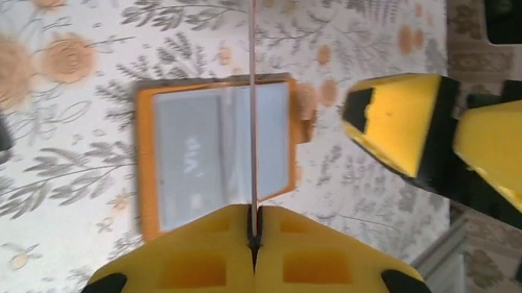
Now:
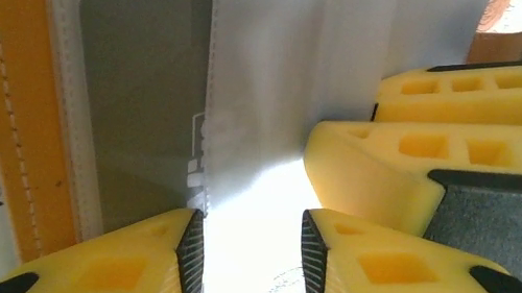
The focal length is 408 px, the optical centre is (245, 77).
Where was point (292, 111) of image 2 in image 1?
[206, 144]
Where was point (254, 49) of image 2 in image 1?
[190, 121]
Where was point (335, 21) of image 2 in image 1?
[216, 113]
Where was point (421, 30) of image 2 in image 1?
[256, 118]
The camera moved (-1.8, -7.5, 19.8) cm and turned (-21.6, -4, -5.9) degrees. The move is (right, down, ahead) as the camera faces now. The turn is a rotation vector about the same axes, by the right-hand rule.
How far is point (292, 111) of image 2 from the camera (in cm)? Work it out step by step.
Same point in image 1: (206, 144)
Lens distortion: small
Corrected for the turn = (206, 144) rotated by (21.6, 4, 5.9) degrees = (236, -14)
Shift in y = -14 - 111 = -125 px
Pixels from centre = -14 - 77 = -91 px
Depth = (focal length · move down - pixels from centre · move ahead) / shift = (408 · (-7.5) - (-91) · 19.8) / (-125) = (-3060 - (-1801.8)) / (-125) = -1258.2 / (-125) = 10.1 cm
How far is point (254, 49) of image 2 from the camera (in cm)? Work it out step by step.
Same point in image 1: (190, 121)
Lens distortion: small
Corrected for the turn = (190, 121) rotated by (21.6, 4, 5.9) degrees = (222, -40)
Shift in y = -40 - 49 = -89 px
Pixels from centre = -40 - 77 = -117 px
Depth = (focal length · move down - pixels from centre · move ahead) / shift = (408 · (-7.5) - (-117) · 19.8) / (-89) = (-3060 - (-2316.6)) / (-89) = -743.4 / (-89) = 8.4 cm
